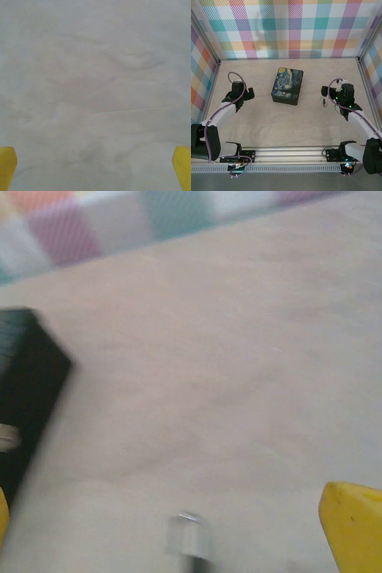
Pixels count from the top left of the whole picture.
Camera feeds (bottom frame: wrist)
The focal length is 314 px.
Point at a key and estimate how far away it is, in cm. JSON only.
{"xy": [187, 537], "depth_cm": 22.6}
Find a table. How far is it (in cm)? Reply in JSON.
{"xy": [280, 334], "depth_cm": 29.6}
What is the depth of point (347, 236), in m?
0.338
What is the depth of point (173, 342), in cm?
33.1
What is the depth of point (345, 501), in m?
0.081
